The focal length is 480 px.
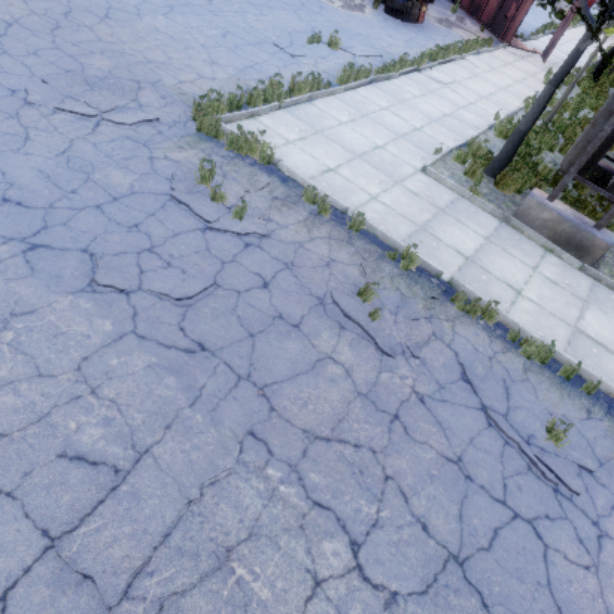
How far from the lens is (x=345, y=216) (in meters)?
8.16

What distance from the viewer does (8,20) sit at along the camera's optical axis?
30.5 feet

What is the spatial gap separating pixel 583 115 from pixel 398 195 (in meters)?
11.1

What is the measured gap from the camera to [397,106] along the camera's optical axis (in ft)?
41.4

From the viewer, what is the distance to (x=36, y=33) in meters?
9.29

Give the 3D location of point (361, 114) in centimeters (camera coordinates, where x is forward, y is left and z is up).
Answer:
(1159, -122, 446)

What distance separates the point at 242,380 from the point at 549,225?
293 inches

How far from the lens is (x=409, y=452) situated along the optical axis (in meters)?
5.17

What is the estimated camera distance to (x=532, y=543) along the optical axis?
4876 mm

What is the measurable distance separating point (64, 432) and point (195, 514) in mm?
1391

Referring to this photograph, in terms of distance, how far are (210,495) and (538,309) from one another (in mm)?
6287

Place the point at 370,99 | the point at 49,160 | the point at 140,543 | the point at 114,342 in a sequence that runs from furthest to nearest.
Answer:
the point at 370,99 > the point at 49,160 > the point at 114,342 > the point at 140,543

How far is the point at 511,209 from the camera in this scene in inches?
413

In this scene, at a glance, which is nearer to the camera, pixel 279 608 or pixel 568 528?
pixel 279 608

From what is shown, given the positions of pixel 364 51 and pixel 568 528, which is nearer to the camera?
pixel 568 528

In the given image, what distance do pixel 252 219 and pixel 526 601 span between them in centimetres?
574

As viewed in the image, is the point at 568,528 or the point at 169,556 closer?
the point at 169,556

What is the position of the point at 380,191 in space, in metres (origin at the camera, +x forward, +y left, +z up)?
(9.19, -1.34, 2.12)

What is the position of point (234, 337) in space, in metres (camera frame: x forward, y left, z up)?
(5.51, 0.86, -0.37)

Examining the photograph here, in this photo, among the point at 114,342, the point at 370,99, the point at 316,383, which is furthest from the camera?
the point at 370,99

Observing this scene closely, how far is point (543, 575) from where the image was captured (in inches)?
183

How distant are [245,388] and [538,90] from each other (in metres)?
18.4

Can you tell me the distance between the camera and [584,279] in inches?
366
